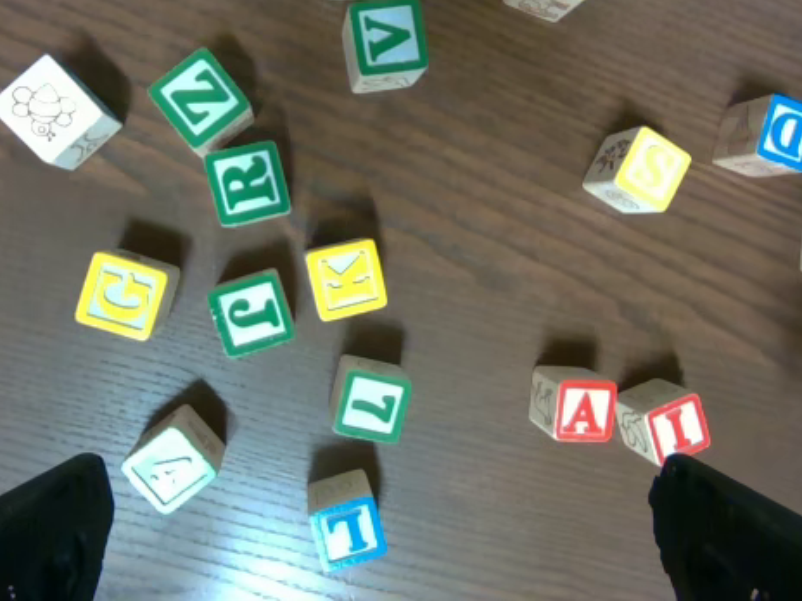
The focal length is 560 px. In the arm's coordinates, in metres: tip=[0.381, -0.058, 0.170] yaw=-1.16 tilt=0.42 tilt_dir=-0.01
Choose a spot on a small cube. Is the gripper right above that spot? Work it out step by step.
Small cube: pixel (175, 460)
Spot straight below the gripper: (309, 333)
Error right in the picture ≈ -0.058 m
Error up in the picture ≈ -0.049 m
Picture right, in the arm's axes = (cos(yaw), sin(yaw)) = (cos(-1.16), sin(-1.16)) = (0.399, -0.917)
Picture up, in the arm's axes = (-sin(yaw), cos(yaw)) = (0.917, 0.399)
Move = error right · picture right + error up · picture up = -0.058 · (0.399, -0.917) + (-0.049) · (0.917, 0.399) = (-0.068, 0.034) m
Goal = tip + move = (0.381, -0.058) + (-0.068, 0.034) = (0.313, -0.024) m
Distance to move = √((-0.068)² + 0.034²) = 0.076 m
Lined up (within 0.02 m)? 0.076 ≥ 0.02, so no
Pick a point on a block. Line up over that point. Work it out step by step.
Block: pixel (49, 107)
Spot straight below the gripper: (309, 333)
Error right in the picture ≈ -0.102 m
Error up in the picture ≈ 0.094 m
Picture right, in the arm's axes = (cos(yaw), sin(yaw)) = (cos(-1.16), sin(-1.16)) = (0.399, -0.917)
Picture up, in the arm's axes = (-sin(yaw), cos(yaw)) = (0.917, 0.399)
Move = error right · picture right + error up · picture up = -0.102 · (0.399, -0.917) + 0.094 · (0.917, 0.399) = (0.045, 0.131) m
Goal = tip + move = (0.381, -0.058) + (0.045, 0.131) = (0.426, 0.073) m
Distance to move = √(0.045² + 0.131²) = 0.139 m
Already lined up (within 0.02 m)? 0.139 ≥ 0.02, so no
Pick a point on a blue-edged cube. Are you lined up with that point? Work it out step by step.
Blue-edged cube: pixel (771, 126)
Spot straight below the gripper: (309, 333)
Error right in the picture ≈ 0.215 m
Error up in the picture ≈ 0.100 m
Picture right, in the arm's axes = (cos(yaw), sin(yaw)) = (cos(-1.16), sin(-1.16)) = (0.399, -0.917)
Picture up, in the arm's axes = (-sin(yaw), cos(yaw)) = (0.917, 0.399)
Move = error right · picture right + error up · picture up = 0.215 · (0.399, -0.917) + 0.100 · (0.917, 0.399) = (0.177, -0.157) m
Goal = tip + move = (0.381, -0.058) + (0.177, -0.157) = (0.558, -0.215) m
Distance to move = √(0.177² + (-0.157)²) = 0.237 m
Lined up (within 0.02 m)? 0.237 ≥ 0.02, so no
